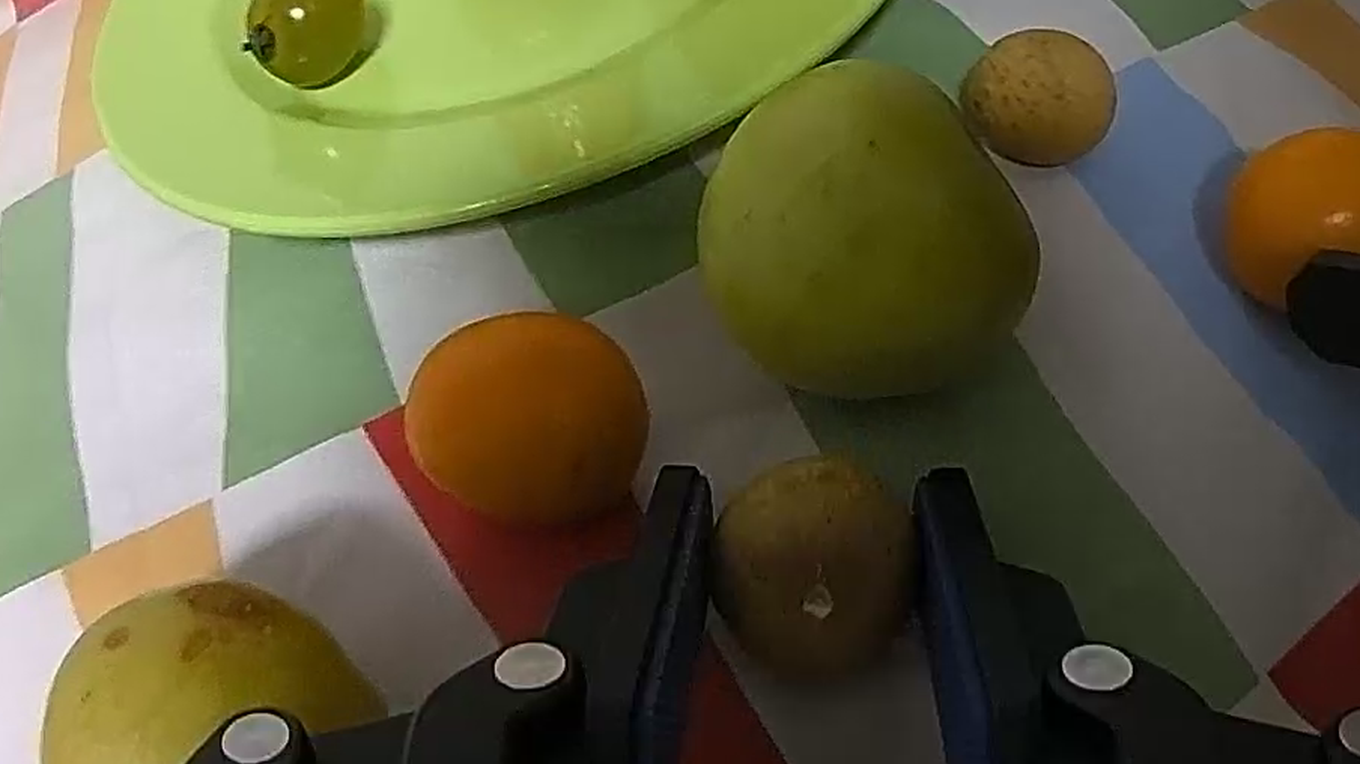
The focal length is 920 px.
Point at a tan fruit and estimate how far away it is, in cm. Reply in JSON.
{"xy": [1035, 97], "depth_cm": 16.0}
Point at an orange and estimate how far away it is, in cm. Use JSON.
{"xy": [1317, 211], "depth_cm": 13.4}
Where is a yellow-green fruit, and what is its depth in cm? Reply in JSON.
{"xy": [190, 706], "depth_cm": 7.4}
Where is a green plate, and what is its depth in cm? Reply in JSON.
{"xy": [671, 83], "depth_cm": 16.9}
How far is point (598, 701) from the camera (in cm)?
7.4
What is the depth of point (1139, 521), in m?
0.130
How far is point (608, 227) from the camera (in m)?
0.166
